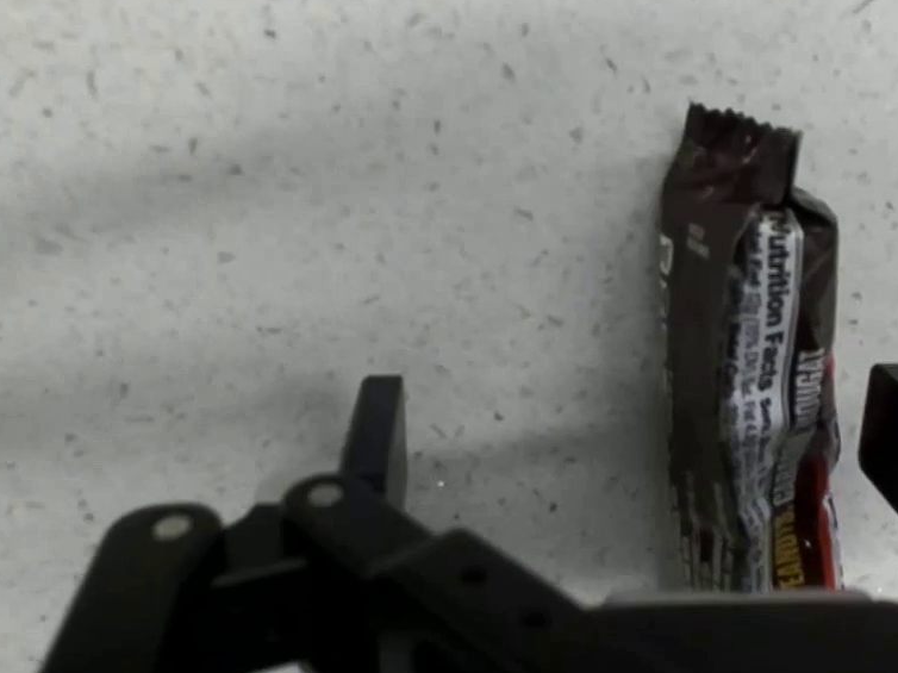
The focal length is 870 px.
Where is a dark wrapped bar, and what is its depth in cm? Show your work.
Location: (746, 388)
Endpoints: (665, 348), (831, 348)
Apparent span = 831 - 665 = 166 px
Real span: about 2.8 cm
Depth = focal length * real span / apparent span = 870 * 2.8 / 166 = 14.7 cm
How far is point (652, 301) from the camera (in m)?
0.173
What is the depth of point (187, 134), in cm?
15.5
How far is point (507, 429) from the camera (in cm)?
18.0
